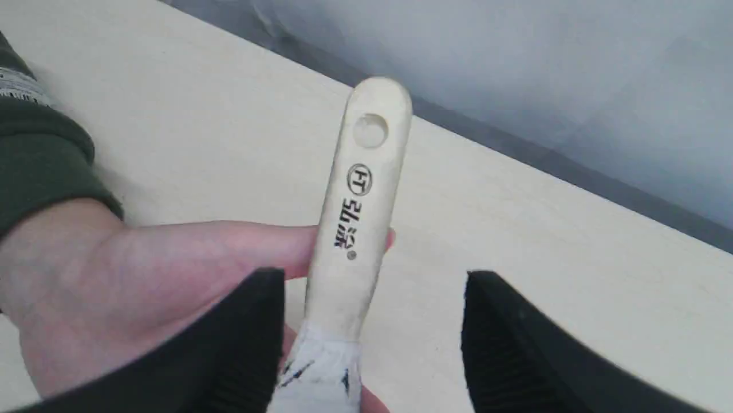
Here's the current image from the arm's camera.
Estimate depth: the surface at 663,99. Reply in plain English. Looks like 11.9 inches.
At what distance from the camera does the surface at 457,175 appear? Reply in plain English. Approximately 14.1 inches.
I'd like the distance from the camera to the surface at 632,118. Reply in plain English. Depth: 12.8 inches.
The surface at 35,285 vs the surface at 162,160, which is nearer the lens? Reply in plain English. The surface at 35,285, by the look of it.
What's the as-the-crow-flies distance from the surface at 457,175 to the surface at 663,99? Reply in plain English. 5.2 inches or so.
Who is nearer to the camera, the surface at 557,120 or the surface at 173,345? Reply in plain English. Looks like the surface at 173,345.
